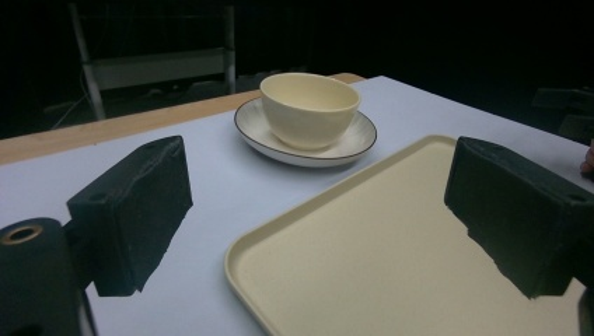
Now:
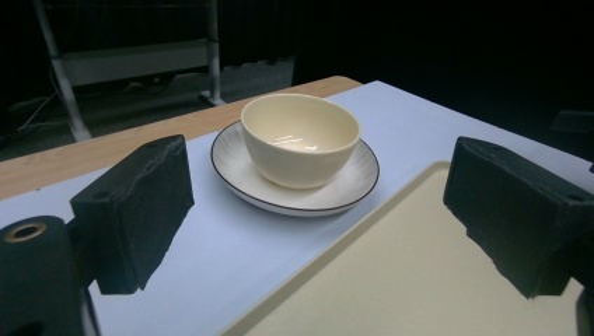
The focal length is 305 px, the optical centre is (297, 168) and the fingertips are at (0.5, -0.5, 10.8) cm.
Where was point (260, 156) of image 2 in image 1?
[276, 118]
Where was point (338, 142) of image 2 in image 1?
[340, 105]
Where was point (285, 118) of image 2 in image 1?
[297, 89]
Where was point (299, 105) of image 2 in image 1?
[309, 81]
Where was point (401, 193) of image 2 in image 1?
[396, 154]
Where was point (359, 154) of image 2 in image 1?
[361, 126]
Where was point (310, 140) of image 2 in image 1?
[317, 105]
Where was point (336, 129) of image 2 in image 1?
[339, 98]
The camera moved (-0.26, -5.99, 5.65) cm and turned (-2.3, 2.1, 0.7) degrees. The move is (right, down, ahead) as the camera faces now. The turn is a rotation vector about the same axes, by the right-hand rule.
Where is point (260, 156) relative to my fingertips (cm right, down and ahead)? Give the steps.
Same point in image 1: (276, 118)
Lens distortion: small
Corrected for the turn = (276, 118) rotated by (2.3, -2.1, -0.7) degrees = (264, 105)
Shift in y = 105 - 156 = -51 px
Pixels from centre = 105 - 168 = -63 px
Depth = (focal length * move down - pixels from centre * move ahead) / shift = (305 * (-5.99) - (-63) * 5.65) / (-51) = (-1826.95 - (-355.95)) / (-51) = -1471 / (-51) = 28.8 cm
Right of the camera = (x - centre x) * depth / focal length = (260 - 297) * 28.8 / 305 = -3.5 cm
Down from the camera = (y - centre y) * depth / focal length = (156 - 168) * 28.8 / 305 = -1.1 cm
Offset = (right, down, depth) - fingertips = (-3.5, -1.1, 28.8) - (0.5, -0.5, 10.8) = (-4.0, -0.6, 18.0) cm
Between the fingers? no
